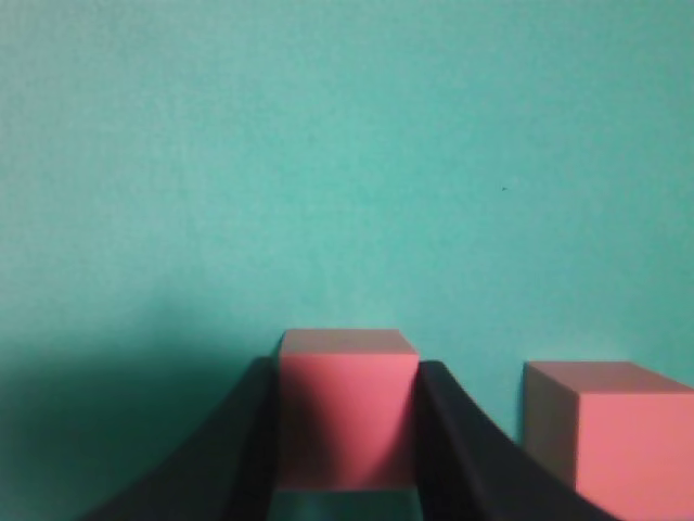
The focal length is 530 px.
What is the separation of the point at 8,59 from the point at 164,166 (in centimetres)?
4.7

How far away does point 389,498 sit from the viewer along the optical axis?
14.2cm

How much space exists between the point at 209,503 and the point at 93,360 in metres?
0.087

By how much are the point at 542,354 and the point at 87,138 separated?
13.4 cm

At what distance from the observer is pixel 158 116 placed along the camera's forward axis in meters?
0.140

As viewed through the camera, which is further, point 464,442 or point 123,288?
point 123,288

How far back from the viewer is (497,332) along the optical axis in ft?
0.478

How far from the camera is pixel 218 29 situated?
0.464 ft

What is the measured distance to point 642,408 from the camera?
11.9 centimetres

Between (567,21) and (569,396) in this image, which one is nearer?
(569,396)

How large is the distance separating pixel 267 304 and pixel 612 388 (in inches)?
3.37

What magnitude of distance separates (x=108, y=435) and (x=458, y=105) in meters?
0.127

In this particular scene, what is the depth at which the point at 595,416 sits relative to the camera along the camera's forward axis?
119 millimetres

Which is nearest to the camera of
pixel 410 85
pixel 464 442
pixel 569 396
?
pixel 464 442

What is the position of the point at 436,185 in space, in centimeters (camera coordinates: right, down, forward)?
(2.4, -1.5, 14.4)

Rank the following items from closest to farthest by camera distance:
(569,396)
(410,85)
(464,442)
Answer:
1. (464,442)
2. (569,396)
3. (410,85)

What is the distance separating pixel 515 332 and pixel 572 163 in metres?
0.049

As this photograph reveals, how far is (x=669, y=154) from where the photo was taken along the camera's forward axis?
148 millimetres

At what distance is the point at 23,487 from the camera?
0.139 metres

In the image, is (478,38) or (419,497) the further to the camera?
(478,38)

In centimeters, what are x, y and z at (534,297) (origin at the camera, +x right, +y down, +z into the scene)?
(5.0, 1.6, 14.6)

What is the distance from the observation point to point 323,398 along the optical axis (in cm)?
11.0

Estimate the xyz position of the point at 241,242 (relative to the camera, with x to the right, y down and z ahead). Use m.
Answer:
(-0.029, 0.000, 0.141)
